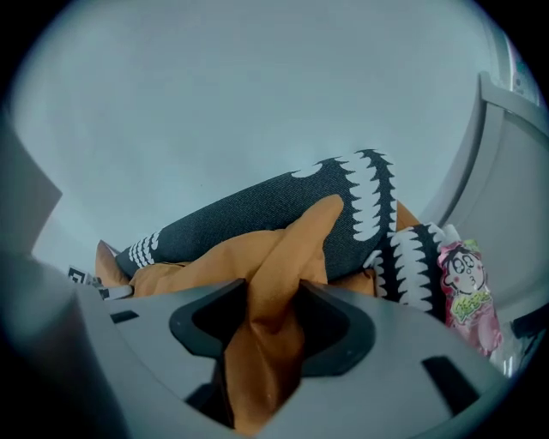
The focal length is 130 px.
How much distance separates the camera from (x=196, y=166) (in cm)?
18.9

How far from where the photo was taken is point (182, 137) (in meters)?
0.154

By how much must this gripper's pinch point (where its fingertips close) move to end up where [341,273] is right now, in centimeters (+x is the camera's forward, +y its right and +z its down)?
(9.9, 12.6, 4.5)

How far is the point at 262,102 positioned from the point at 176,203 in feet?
0.825

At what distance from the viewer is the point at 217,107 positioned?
0.132 metres

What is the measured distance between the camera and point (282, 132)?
0.520ft

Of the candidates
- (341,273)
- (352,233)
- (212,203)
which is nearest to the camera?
(352,233)

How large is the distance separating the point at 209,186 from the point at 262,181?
97mm

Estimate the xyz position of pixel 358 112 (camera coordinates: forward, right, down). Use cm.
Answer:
(13.1, 11.7, -14.8)

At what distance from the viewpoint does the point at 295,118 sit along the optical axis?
5.72 inches

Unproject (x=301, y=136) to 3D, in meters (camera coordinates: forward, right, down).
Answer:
(0.162, 0.037, -0.115)

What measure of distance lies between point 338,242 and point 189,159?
0.270m

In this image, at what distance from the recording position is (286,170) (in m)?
0.196

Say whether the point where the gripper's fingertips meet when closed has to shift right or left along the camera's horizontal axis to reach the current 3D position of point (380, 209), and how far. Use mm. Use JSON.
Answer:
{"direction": "right", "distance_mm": 159}

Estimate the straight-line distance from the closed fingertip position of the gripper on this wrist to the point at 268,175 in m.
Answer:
0.157

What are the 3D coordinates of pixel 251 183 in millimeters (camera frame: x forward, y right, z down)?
(213, -39, -59)

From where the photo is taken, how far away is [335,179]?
15.5cm

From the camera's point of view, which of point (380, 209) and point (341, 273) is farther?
point (341, 273)

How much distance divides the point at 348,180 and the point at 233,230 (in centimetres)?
18.0

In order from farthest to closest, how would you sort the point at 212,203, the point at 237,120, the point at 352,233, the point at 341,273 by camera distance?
the point at 212,203, the point at 341,273, the point at 352,233, the point at 237,120

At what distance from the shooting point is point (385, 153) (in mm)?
148

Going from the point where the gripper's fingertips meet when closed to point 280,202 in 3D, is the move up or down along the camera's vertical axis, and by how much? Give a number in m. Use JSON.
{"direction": "up", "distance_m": 0.075}

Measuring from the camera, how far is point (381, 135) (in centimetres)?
14.6

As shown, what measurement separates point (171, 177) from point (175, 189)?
0.026 meters

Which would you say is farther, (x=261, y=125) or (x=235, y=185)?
(x=235, y=185)

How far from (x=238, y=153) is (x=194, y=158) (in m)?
0.075

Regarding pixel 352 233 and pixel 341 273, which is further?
pixel 341 273
